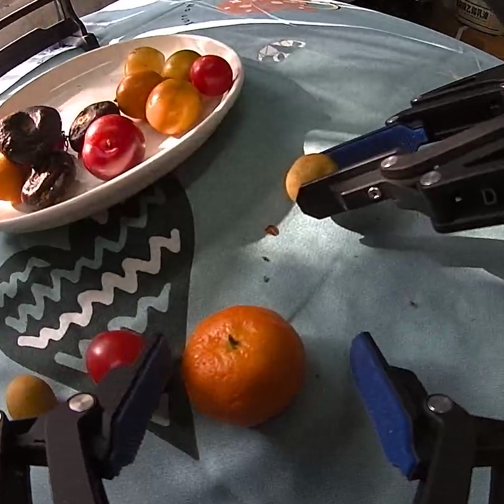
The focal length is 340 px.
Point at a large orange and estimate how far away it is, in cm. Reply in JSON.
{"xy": [242, 370], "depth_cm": 10.1}
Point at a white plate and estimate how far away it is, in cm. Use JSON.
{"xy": [90, 78], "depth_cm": 28.8}
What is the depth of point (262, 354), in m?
0.104
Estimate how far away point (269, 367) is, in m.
0.103
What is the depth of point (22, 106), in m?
0.256
